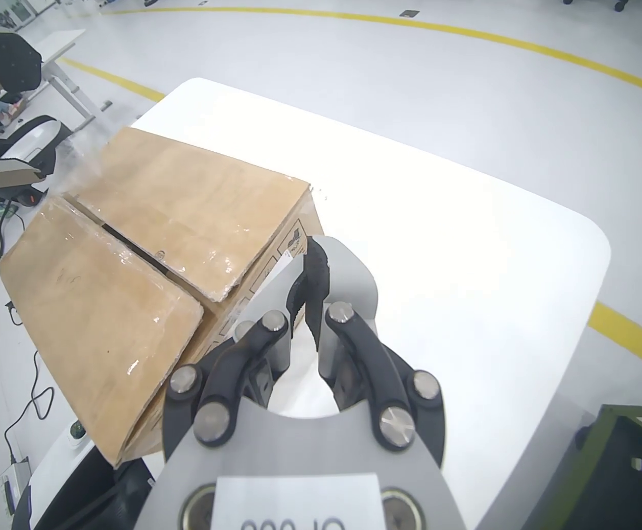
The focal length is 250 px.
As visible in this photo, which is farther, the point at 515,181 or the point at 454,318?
the point at 515,181

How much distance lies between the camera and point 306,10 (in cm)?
201.5

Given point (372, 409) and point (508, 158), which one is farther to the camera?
point (508, 158)

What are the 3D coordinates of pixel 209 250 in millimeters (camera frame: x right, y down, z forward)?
(-88, -10, 186)

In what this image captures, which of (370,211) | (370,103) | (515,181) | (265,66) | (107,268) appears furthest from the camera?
(265,66)

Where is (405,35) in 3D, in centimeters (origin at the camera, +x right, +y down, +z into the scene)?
(58.9, -159.9, 159.1)

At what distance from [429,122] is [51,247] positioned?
1497 millimetres

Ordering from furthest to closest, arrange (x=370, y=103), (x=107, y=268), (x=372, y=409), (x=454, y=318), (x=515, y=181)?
(x=370, y=103)
(x=515, y=181)
(x=454, y=318)
(x=107, y=268)
(x=372, y=409)

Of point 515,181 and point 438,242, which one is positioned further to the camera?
point 515,181

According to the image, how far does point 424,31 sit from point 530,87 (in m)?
0.86

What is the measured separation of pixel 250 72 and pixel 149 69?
1250 mm

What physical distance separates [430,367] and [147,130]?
0.81 metres

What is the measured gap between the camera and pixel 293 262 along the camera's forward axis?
116 millimetres

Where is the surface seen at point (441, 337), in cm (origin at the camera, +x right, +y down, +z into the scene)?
(13.6, 8.4, 28.7)

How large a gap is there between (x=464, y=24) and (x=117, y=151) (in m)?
2.33

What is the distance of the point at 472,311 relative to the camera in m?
0.29

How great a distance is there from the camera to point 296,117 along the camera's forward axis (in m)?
0.49

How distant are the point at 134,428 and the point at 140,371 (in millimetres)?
35

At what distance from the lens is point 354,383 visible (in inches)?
2.94

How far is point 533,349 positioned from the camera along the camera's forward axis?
0.26 metres

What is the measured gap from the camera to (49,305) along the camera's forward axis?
20.2 cm

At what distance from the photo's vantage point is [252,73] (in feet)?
5.66

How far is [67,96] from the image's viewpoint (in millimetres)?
1776
